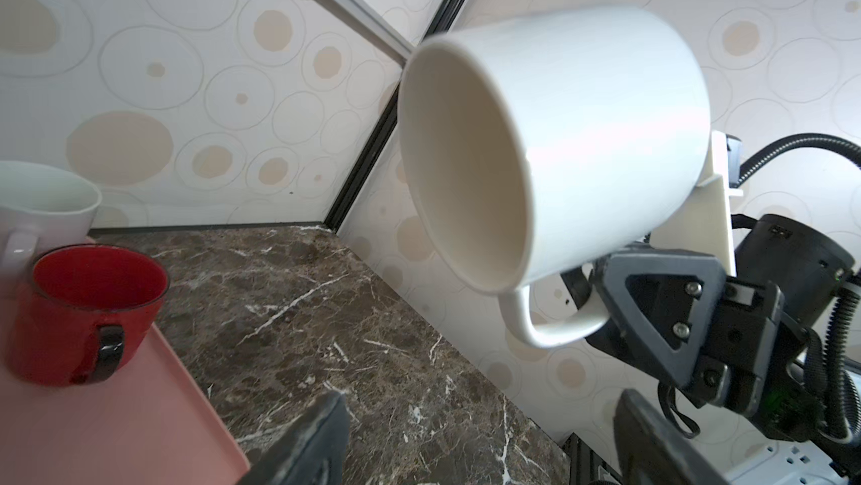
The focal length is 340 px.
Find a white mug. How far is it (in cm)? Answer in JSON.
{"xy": [554, 113], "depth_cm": 8.8}
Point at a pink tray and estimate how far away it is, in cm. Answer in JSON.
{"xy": [118, 446], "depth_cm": 28.2}
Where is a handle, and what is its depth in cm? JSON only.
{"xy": [108, 331], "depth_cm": 27.4}
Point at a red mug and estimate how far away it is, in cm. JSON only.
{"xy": [92, 291], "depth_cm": 32.6}
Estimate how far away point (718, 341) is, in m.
0.175
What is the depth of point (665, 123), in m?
0.104
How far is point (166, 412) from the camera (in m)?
0.321
